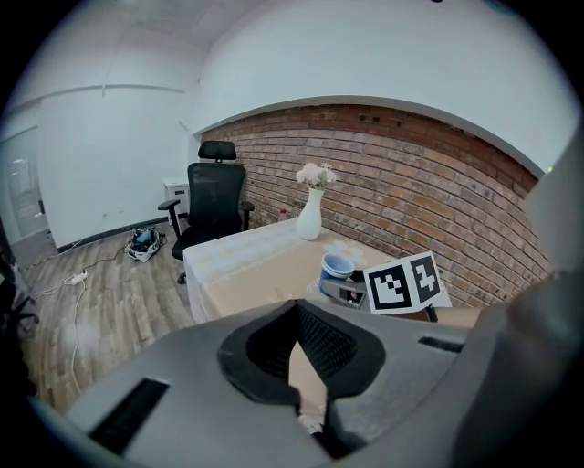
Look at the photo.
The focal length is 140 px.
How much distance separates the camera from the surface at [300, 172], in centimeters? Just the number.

48.8

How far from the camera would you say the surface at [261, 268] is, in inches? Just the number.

14.3

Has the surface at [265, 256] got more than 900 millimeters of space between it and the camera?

No

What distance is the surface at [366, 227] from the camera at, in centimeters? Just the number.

72.3

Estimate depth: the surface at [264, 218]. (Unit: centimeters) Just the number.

120.5

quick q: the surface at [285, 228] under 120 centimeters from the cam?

Yes

